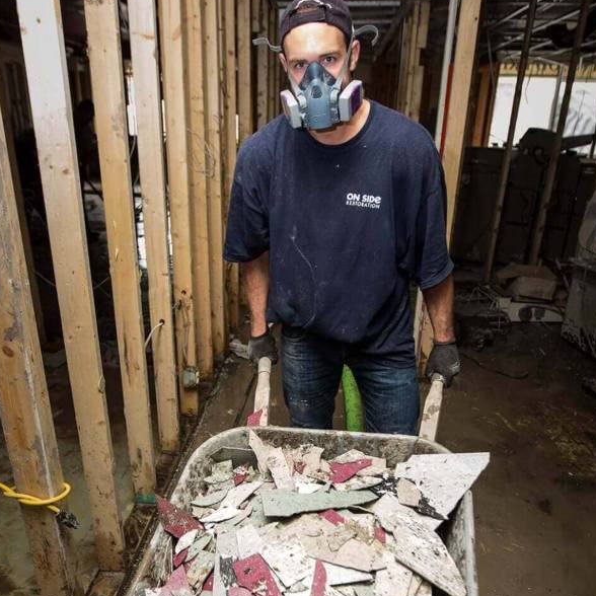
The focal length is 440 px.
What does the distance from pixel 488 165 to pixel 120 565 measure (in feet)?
16.5

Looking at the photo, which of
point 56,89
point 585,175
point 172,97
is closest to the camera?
point 56,89

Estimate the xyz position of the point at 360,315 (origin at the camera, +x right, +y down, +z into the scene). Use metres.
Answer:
(0.19, 0.05, 1.35)

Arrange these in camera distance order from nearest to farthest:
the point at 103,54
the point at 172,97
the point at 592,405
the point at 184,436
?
the point at 103,54
the point at 172,97
the point at 184,436
the point at 592,405

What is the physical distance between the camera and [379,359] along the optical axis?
4.84 feet

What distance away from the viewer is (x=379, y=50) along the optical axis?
6.53 meters

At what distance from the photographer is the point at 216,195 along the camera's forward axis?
260 centimetres

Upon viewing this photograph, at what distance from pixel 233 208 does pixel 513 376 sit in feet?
8.44

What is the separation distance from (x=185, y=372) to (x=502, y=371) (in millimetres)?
2226

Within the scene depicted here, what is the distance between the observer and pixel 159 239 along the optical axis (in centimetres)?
178

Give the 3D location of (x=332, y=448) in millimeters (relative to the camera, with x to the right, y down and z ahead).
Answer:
(94, 399, 1188)

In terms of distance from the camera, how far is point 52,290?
4.41 m

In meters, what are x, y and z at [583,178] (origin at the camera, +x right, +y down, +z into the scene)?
(3.01, -1.26, 4.56)

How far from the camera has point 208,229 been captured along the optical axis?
2484 millimetres

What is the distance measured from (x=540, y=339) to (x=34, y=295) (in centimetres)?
378

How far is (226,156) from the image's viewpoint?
282 centimetres

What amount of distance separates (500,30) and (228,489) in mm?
7872

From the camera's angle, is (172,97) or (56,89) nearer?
(56,89)

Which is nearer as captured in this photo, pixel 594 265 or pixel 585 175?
pixel 594 265

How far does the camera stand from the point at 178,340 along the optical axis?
7.60 feet

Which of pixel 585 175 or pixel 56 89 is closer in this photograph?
pixel 56 89

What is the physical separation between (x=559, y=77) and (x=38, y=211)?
385 inches

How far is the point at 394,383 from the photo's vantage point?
1.48 m
